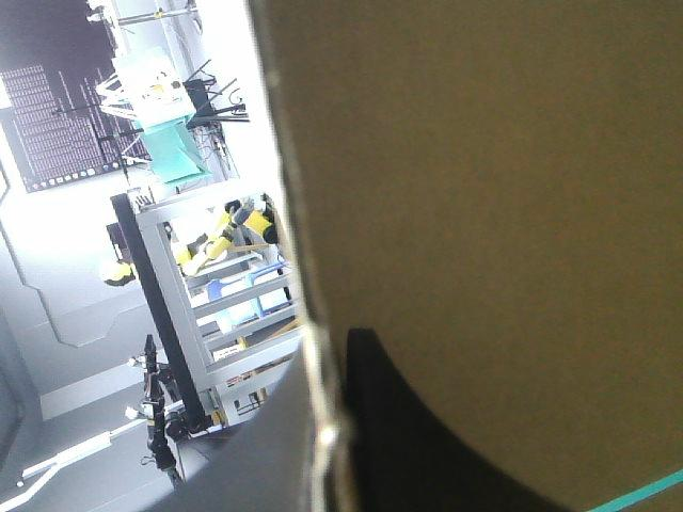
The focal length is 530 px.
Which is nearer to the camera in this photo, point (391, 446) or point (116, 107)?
point (391, 446)

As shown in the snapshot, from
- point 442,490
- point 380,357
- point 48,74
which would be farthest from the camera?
point 48,74

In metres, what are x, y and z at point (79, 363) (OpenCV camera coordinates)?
(-2.133, 1.108, 4.414)

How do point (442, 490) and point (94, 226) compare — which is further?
point (94, 226)

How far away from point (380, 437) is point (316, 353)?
0.03 metres

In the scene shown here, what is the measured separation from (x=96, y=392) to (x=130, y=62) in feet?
8.87

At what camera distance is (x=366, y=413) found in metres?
0.08

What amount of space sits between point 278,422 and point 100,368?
496.0cm

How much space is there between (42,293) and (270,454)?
473.5 centimetres

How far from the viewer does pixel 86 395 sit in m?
4.44

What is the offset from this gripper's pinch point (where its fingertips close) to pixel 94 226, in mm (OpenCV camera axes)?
(-1910, -56, 4061)

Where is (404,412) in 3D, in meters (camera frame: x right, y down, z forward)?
(0.010, 0.028, 0.082)

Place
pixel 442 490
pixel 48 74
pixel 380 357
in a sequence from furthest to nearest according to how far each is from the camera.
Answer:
1. pixel 48 74
2. pixel 380 357
3. pixel 442 490

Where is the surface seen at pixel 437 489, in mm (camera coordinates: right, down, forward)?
(12, 30, 62)

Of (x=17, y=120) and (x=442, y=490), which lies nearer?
(x=442, y=490)

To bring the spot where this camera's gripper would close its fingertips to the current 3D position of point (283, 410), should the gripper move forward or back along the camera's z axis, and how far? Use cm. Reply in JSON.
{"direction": "back", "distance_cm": 3.7}

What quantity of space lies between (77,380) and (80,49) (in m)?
2.65

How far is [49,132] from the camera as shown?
3933mm

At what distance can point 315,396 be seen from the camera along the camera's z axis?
87 millimetres

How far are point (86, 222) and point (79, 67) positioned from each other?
1.16 m

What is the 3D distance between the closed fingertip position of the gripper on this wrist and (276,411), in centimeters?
3.9

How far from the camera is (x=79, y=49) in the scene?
386.7 centimetres

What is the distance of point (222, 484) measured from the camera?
63 millimetres

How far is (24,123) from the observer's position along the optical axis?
387.1 centimetres

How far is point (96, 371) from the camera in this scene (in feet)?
14.68

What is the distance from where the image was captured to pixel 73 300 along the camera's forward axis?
4.27 meters
